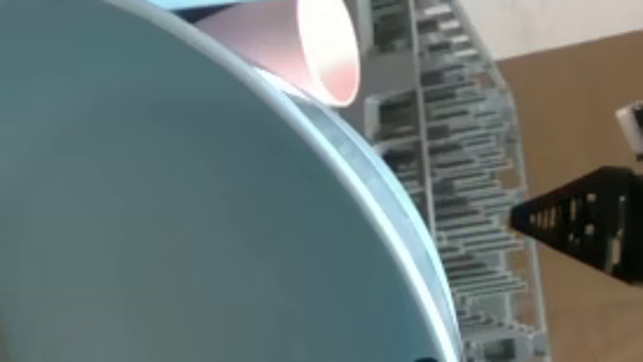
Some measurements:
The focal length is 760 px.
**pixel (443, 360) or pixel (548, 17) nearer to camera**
pixel (443, 360)

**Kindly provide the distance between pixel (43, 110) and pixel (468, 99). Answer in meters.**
0.737

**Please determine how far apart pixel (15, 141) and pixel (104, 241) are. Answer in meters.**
0.022

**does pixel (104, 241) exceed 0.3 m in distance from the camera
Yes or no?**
No

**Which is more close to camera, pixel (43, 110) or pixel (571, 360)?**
pixel (43, 110)

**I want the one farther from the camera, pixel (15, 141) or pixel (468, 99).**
pixel (468, 99)

